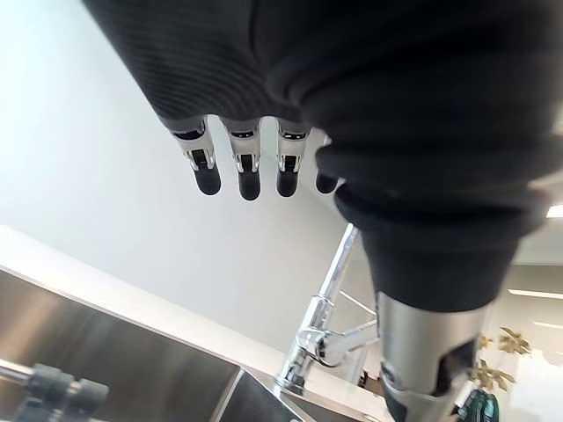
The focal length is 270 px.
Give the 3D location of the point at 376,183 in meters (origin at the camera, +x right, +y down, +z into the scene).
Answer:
(0.020, -0.008, 0.061)

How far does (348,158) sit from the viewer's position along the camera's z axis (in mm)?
62

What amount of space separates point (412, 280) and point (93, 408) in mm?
208

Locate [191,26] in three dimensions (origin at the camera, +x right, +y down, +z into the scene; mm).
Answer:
(-23, -45, 61)

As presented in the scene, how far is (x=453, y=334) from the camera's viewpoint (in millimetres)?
79

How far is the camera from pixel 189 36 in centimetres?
6.4

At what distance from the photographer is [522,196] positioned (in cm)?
6.2

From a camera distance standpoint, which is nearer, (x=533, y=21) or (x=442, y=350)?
(x=533, y=21)

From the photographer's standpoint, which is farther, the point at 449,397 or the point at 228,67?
the point at 449,397

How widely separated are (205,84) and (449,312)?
3.78 inches

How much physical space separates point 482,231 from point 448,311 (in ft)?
0.091

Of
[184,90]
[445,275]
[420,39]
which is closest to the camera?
[420,39]

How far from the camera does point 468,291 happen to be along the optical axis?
0.224 feet

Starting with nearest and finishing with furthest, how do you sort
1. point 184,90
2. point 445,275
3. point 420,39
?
point 420,39, point 445,275, point 184,90

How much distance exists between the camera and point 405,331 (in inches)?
3.35

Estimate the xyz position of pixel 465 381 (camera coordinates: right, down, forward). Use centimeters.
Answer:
(6.1, 5.6, 9.2)

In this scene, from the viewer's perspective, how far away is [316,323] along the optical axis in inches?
17.78

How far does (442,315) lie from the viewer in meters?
0.074

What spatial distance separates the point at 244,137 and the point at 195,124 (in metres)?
0.030

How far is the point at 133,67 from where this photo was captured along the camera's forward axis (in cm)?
8.5

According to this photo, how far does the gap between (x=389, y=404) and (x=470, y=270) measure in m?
0.074

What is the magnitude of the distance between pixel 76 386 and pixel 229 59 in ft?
0.676
